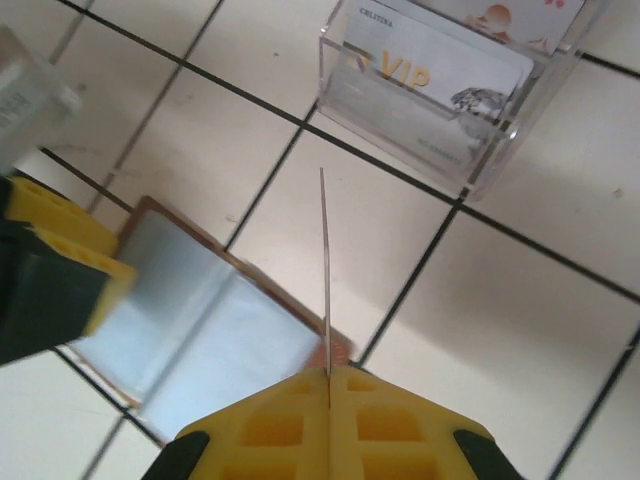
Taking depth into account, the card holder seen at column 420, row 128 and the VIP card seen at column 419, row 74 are 1.0 in apart.
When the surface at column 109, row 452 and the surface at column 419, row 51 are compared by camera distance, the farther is the surface at column 109, row 452.
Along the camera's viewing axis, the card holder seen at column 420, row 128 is 7.9 in out.
